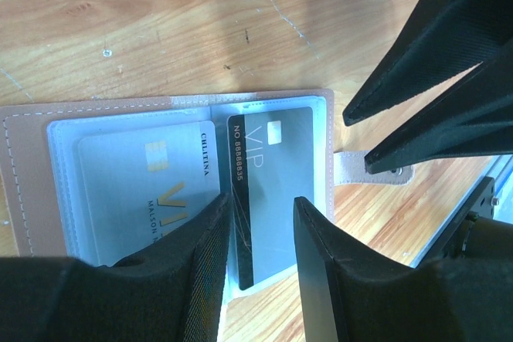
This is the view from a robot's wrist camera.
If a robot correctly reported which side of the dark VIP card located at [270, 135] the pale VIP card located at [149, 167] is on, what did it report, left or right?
Left.
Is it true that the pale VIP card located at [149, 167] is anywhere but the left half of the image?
No.
